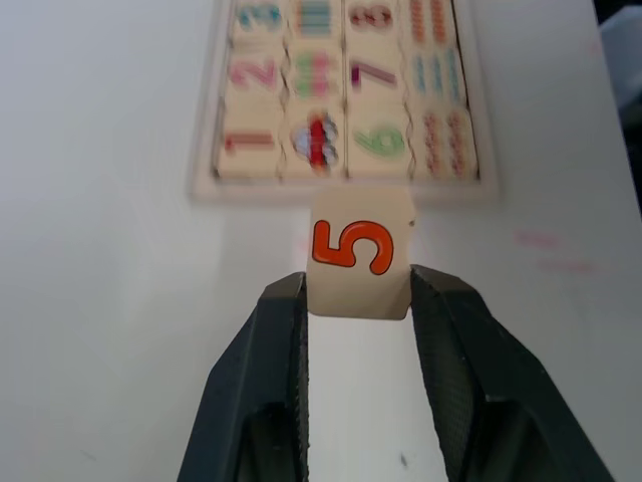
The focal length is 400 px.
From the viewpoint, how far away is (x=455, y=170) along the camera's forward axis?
167 millimetres

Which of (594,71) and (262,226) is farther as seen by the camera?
(594,71)

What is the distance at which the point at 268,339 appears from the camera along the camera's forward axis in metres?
0.07

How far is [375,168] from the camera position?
0.17 meters

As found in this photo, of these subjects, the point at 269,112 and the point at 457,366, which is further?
the point at 269,112

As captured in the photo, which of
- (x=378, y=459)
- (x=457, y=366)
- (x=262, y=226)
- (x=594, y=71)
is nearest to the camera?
(x=457, y=366)

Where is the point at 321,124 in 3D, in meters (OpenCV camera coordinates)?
(0.000, -0.050, 0.173)

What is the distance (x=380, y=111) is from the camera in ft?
0.57

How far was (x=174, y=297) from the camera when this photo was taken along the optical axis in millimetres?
150

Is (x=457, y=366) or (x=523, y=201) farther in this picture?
(x=523, y=201)

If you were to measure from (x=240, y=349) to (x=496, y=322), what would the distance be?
0.152ft

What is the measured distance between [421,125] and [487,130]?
0.03 meters

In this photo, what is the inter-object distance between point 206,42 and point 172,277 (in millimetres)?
118

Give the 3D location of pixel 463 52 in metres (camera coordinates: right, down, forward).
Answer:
(0.069, -0.090, 0.189)

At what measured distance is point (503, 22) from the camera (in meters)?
0.20

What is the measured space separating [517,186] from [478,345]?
0.403 ft

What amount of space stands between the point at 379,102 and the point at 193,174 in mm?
88

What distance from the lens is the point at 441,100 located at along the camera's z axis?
17.8 cm

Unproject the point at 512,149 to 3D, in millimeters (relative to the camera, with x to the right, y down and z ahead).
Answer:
(85, -40, 174)

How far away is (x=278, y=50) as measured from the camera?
187 mm

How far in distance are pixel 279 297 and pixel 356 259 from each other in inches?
1.03

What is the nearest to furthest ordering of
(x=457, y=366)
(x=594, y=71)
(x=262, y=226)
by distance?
(x=457, y=366) < (x=262, y=226) < (x=594, y=71)

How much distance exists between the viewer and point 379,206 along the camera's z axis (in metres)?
0.10
